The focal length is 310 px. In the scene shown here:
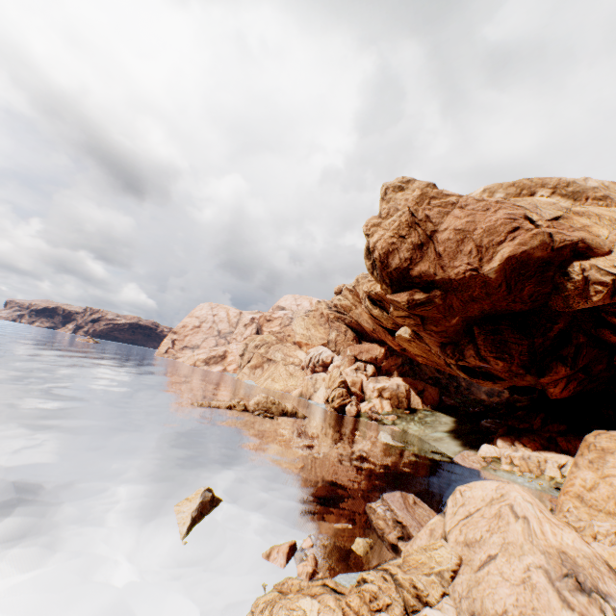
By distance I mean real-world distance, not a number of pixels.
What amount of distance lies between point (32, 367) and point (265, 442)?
39116 mm

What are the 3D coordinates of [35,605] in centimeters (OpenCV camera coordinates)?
(-775, 846, 875)

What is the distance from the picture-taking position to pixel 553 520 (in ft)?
23.4

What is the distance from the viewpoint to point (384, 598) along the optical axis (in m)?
7.31

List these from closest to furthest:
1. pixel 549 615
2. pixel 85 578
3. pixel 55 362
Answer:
pixel 549 615 → pixel 85 578 → pixel 55 362

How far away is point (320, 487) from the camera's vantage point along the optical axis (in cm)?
2156

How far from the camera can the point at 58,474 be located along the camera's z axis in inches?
640

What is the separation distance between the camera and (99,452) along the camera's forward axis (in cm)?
1991

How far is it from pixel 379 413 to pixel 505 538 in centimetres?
5743

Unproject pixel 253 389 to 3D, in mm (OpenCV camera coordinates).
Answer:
(-12801, 19145, 72500)

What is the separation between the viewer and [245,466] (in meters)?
22.7

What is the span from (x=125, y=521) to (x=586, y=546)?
16052 mm

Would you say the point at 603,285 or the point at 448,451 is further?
the point at 448,451

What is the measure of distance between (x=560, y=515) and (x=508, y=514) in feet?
13.2

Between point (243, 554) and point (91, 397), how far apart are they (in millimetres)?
30353

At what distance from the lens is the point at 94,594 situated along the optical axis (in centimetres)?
948

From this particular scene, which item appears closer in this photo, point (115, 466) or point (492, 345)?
point (115, 466)

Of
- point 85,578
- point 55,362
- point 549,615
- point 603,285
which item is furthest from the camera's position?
point 55,362

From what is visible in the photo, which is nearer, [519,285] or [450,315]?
[519,285]

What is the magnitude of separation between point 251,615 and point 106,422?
2410cm

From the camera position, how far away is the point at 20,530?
38.0ft

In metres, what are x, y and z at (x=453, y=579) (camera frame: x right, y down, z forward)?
(3.38, 6.30, 7.14)

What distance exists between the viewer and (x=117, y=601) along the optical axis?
369 inches
